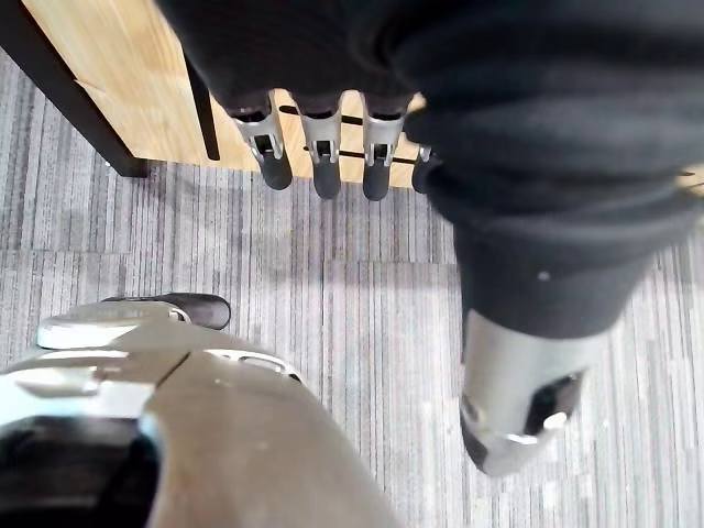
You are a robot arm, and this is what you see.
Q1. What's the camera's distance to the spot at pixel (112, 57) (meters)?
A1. 0.300

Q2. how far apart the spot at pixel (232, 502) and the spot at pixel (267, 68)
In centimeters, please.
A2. 9.2

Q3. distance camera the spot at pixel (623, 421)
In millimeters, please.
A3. 833

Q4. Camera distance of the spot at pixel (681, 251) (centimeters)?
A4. 95.4

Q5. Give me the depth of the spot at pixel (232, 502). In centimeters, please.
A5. 7.1

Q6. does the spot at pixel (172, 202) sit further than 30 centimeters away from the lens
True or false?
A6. True.

